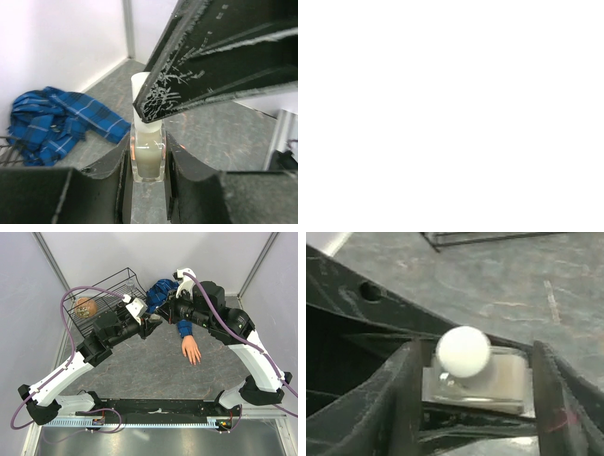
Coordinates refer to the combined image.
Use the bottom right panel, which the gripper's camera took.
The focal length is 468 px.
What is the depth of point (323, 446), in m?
0.071
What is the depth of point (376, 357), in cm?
20.4
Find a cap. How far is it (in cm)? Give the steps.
Position in the image: (463, 350)
Edge pixels: (463, 326), (463, 378)
Apparent size = 378 - 326 = 52 px
True size ≈ 1.6 cm
Depth = focal length × true size / apparent size = 468 × 1.6 / 52 = 14.4 cm
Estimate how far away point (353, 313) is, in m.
0.163
